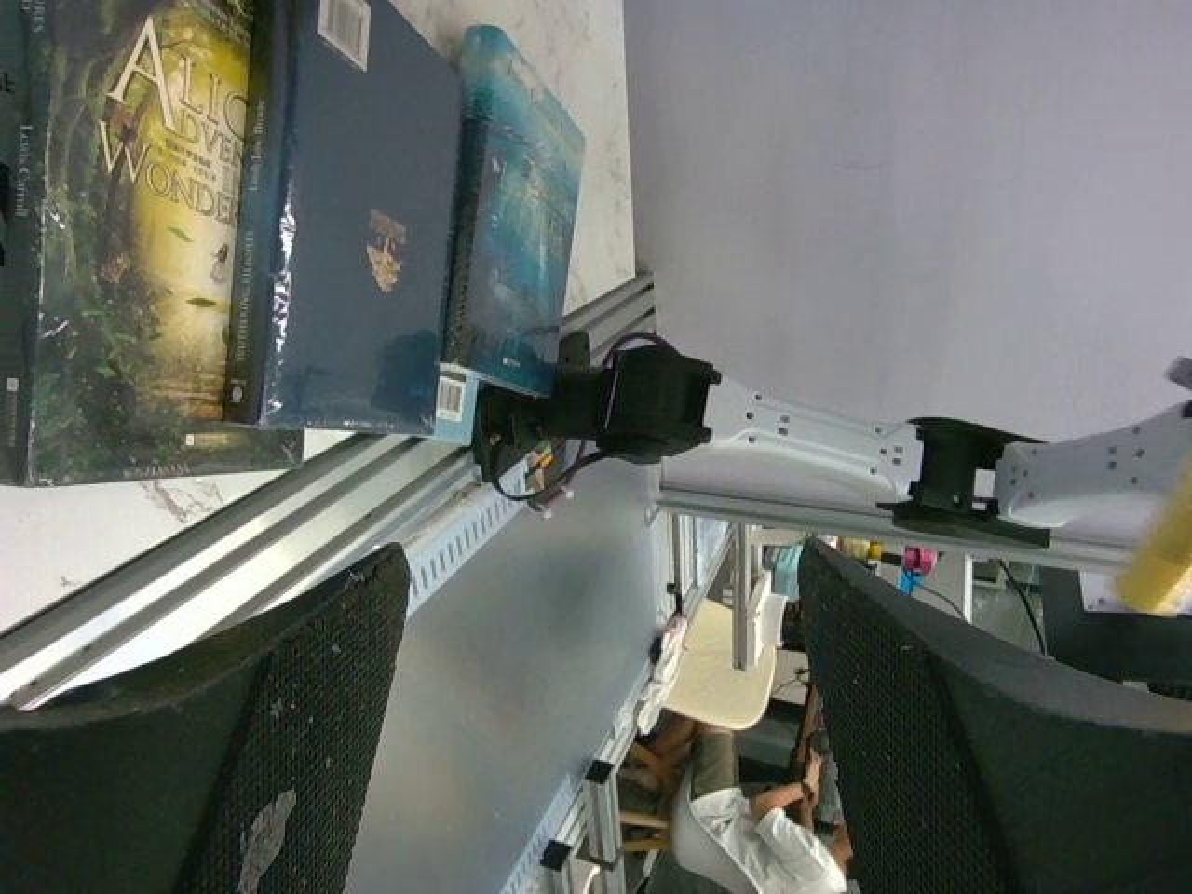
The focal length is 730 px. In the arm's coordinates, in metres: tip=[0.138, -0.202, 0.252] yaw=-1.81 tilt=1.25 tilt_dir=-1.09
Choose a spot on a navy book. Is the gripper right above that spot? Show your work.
Navy book: pixel (354, 101)
Where the gripper would land: (29, 463)
Offset right in the image ≈ 0.159 m
Offset up in the image ≈ 0.142 m
Image right, in the arm's axes = (cos(yaw), sin(yaw)) = (cos(-1.81), sin(-1.81)) = (-0.237, -0.972)
Image up, in the arm's axes = (-sin(yaw), cos(yaw)) = (0.972, -0.237)
Move = offset right · image right + offset up · image up = 0.159 · (-0.237, -0.972) + 0.142 · (0.972, -0.237) = (0.100, -0.188) m
Target = tip + move = (0.138, -0.202) + (0.100, -0.188) = (0.238, -0.390) m
Length of the move = √(0.100² + (-0.188)²) = 0.213 m
Lined up (within 0.02 m)? 0.213 ≥ 0.02, so no
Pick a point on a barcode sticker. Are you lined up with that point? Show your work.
Barcode sticker: pixel (349, 38)
Where the gripper would land: (29, 463)
Offset right in the image ≈ 0.154 m
Offset up in the image ≈ 0.167 m
Image right, in the arm's axes = (cos(yaw), sin(yaw)) = (cos(-1.81), sin(-1.81)) = (-0.237, -0.972)
Image up, in the arm's axes = (-sin(yaw), cos(yaw)) = (0.972, -0.237)
Move = offset right · image right + offset up · image up = 0.154 · (-0.237, -0.972) + 0.167 · (0.972, -0.237) = (0.126, -0.189) m
Target = tip + move = (0.138, -0.202) + (0.126, -0.189) = (0.264, -0.391) m
Length of the move = √(0.126² + (-0.189)²) = 0.227 m
Lined up (within 0.02 m)? 0.227 ≥ 0.02, so no
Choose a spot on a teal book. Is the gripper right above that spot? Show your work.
Teal book: pixel (524, 144)
Where the gripper would land: (29, 463)
Offset right in the image ≈ 0.331 m
Offset up in the image ≈ 0.154 m
Image right, in the arm's axes = (cos(yaw), sin(yaw)) = (cos(-1.81), sin(-1.81)) = (-0.237, -0.972)
Image up, in the arm's axes = (-sin(yaw), cos(yaw)) = (0.972, -0.237)
Move = offset right · image right + offset up · image up = 0.331 · (-0.237, -0.972) + 0.154 · (0.972, -0.237) = (0.071, -0.358) m
Target = tip + move = (0.138, -0.202) + (0.071, -0.358) = (0.209, -0.560) m
Length of the move = √(0.071² + (-0.358)²) = 0.365 m
Lined up (within 0.02 m)? 0.365 ≥ 0.02, so no
